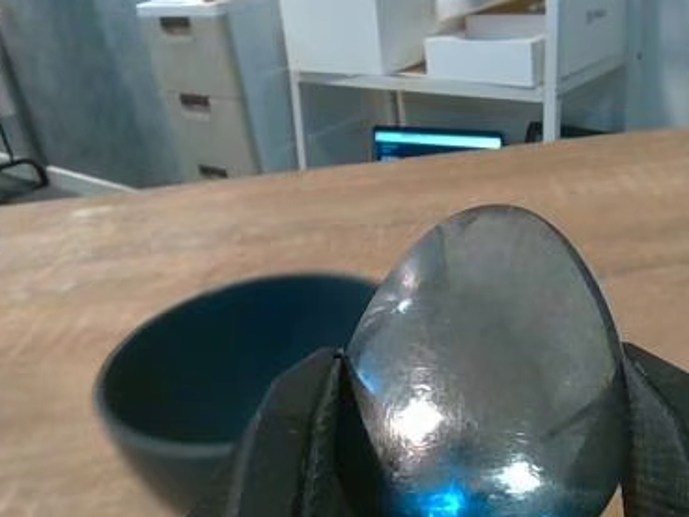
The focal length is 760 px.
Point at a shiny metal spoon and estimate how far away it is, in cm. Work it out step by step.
Position in the image: (484, 387)
Edges: (358, 512), (627, 411)
Size in the image = sqrt((627 - 358)^2 + (512 - 411)^2) = 287 px
True size: about 3.7 cm
Distance = focal length * true size / size in the image = 760 * 3.7 / 287 = 9.8 cm
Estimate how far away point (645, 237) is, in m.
0.401
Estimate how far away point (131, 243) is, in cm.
48.9
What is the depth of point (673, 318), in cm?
32.6
